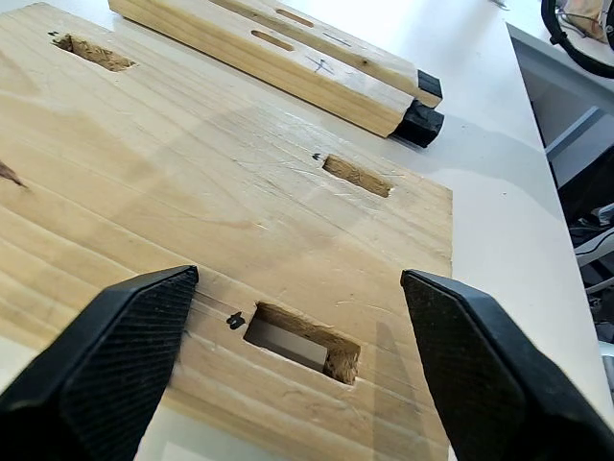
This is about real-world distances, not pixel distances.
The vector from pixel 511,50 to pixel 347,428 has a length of 0.550 m.
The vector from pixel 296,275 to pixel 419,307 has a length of 0.043 m.
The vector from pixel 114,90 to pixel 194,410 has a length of 0.140 m.
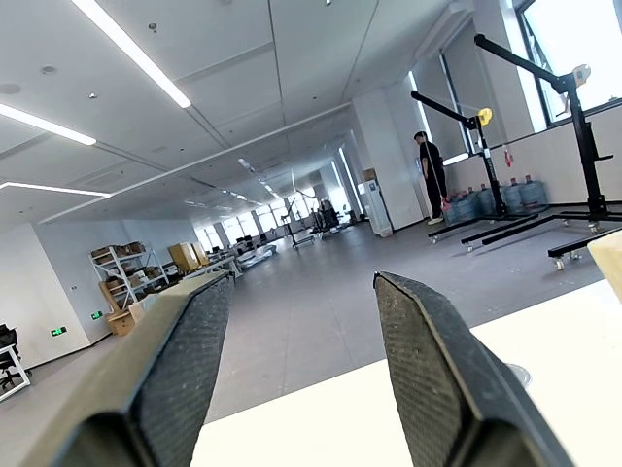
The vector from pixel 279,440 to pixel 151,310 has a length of 0.425 m.
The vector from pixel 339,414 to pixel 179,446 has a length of 0.406 m.
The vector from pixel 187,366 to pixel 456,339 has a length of 0.059 m.
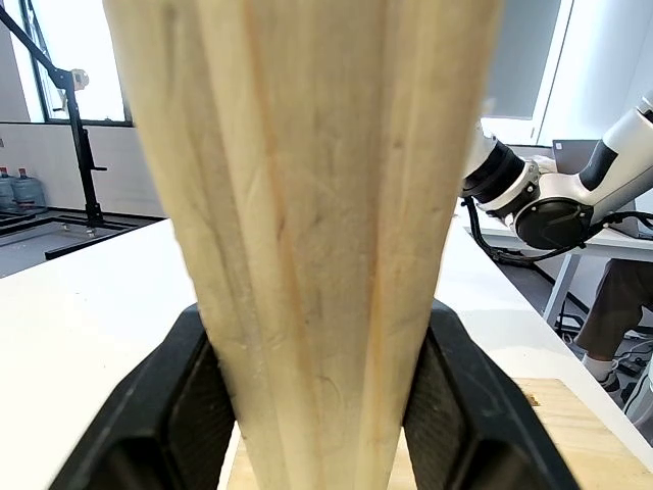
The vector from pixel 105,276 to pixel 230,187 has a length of 0.456 m.
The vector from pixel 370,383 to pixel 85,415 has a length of 0.246 m.
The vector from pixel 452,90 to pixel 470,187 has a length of 0.330 m.
